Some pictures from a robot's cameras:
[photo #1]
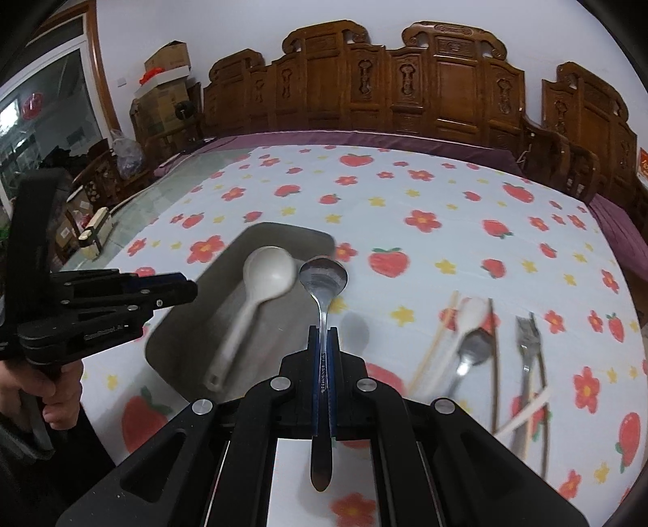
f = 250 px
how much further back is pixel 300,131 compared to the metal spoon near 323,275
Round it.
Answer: ~43 inches
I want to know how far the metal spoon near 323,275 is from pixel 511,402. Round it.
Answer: ~8 inches
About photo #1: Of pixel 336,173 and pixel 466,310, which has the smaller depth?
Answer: Pixel 466,310
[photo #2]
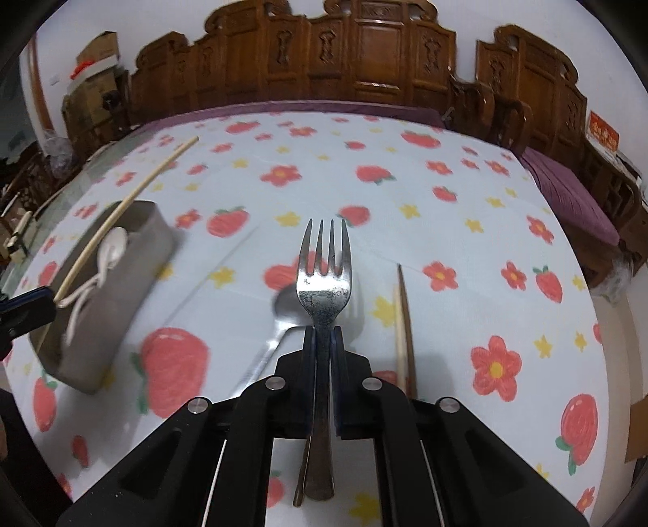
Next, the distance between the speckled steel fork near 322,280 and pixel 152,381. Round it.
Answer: ~6 inches
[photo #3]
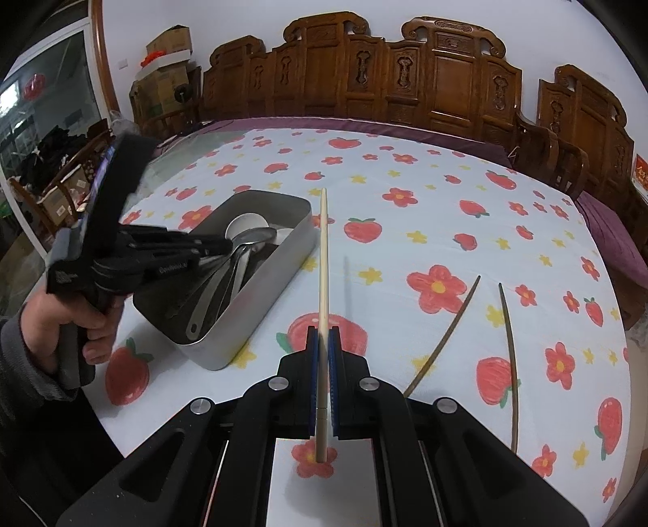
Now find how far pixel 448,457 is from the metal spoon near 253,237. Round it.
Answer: ~11 inches
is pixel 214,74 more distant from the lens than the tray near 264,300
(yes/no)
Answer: Yes
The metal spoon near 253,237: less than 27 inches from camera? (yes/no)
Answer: Yes
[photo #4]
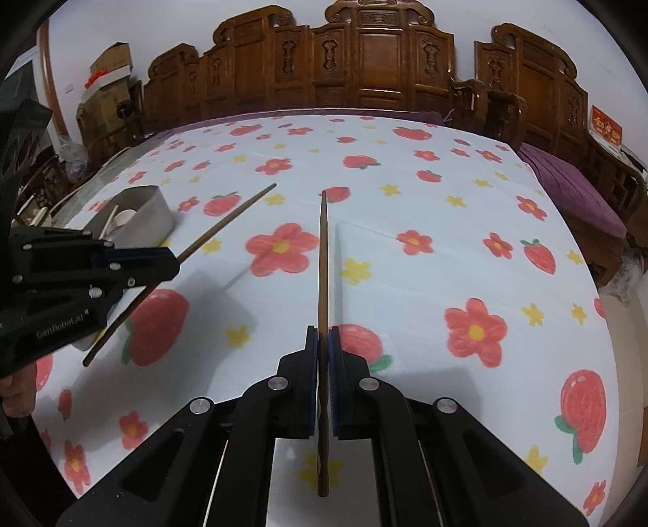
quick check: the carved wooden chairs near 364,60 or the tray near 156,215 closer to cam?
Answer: The tray
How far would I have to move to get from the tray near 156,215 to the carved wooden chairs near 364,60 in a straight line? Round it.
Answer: ~46 inches
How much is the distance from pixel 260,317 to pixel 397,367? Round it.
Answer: ~4 inches
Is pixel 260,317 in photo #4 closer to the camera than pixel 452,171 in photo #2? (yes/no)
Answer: Yes
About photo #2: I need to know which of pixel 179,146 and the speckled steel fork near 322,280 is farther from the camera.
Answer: Pixel 179,146
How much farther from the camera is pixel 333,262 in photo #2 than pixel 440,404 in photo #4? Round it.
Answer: 3 inches
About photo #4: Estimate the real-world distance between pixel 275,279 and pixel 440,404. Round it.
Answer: ~6 inches
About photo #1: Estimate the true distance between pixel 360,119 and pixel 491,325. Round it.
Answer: ~49 inches
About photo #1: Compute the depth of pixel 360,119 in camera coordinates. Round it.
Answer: ~44 inches
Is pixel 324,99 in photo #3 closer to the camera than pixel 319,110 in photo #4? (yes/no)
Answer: No
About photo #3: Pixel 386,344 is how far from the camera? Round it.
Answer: ~8 inches
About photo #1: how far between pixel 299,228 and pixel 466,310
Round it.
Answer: ~8 inches
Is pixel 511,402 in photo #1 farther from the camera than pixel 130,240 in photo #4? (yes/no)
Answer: No
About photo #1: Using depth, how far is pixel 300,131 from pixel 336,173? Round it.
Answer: ~38 inches
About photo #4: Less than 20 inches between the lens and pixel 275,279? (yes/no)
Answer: Yes
